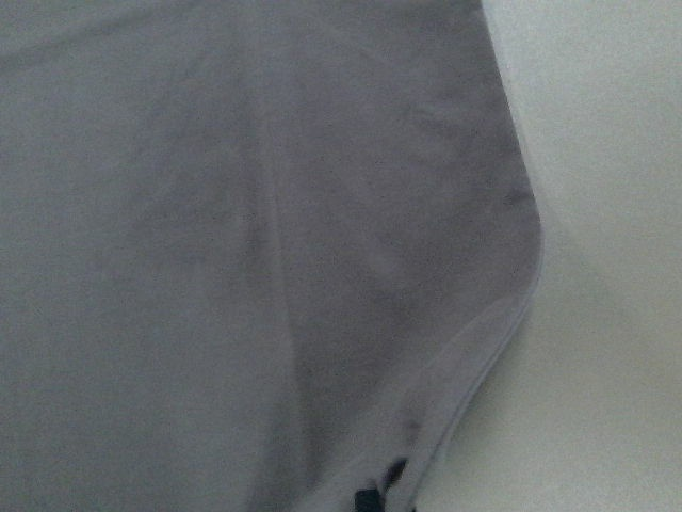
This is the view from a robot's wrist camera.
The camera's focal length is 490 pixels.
Q: Give me the depth of the surface at (x=273, y=26). Measure in millimetres.
A: Around 254 mm
Q: I'd like the distance from the camera to the surface at (x=376, y=282). Measure in millimetres.
A: Around 240 mm
Q: If you measured straight from the surface at (x=376, y=282) to the surface at (x=540, y=255) with a ruler, what would you get, in millimetres?
A: Around 77 mm
Q: Camera-to-surface at (x=44, y=337) range, in millimetres?
A: Around 263 mm
Q: How far off is the surface at (x=540, y=255) from whoever took this picture, in millimetres?
A: Around 226 mm
Q: distance camera the surface at (x=283, y=468)
Measure in millimetres.
A: Around 233 mm
Q: How far away from the viewer does the surface at (x=199, y=170) sit, in millimetres?
A: Around 255 mm
Q: Camera distance of the surface at (x=176, y=220), in millimetres?
A: Around 256 mm
